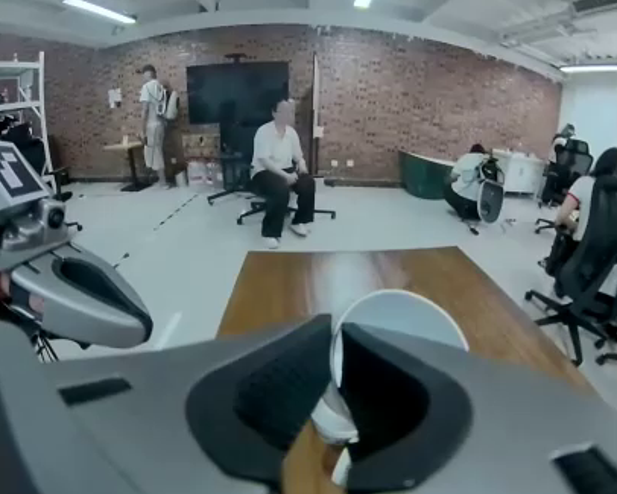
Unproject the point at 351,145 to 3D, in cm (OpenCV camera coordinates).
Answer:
(64.9, -153.8, 319.8)

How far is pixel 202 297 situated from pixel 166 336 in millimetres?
351

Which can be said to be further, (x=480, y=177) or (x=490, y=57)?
(x=490, y=57)

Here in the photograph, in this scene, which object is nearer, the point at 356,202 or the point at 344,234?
the point at 344,234

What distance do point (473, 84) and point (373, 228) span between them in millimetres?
3109

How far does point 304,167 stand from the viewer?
220.5cm

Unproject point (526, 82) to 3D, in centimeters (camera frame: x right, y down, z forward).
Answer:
(397.7, -278.7, 236.7)

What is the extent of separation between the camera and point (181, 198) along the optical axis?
9.700 feet

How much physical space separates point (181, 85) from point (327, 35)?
237.2cm

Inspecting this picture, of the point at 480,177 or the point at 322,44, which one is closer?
the point at 480,177

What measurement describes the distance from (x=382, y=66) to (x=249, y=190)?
8.815 ft

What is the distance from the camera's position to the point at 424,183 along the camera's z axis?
113.22 inches

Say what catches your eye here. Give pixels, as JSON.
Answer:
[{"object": "paper cup", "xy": [405, 323]}]

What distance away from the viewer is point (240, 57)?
82.91 inches

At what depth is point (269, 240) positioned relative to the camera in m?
2.010

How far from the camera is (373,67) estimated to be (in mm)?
2571

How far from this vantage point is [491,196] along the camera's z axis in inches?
77.58

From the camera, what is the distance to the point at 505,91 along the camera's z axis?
2518 mm
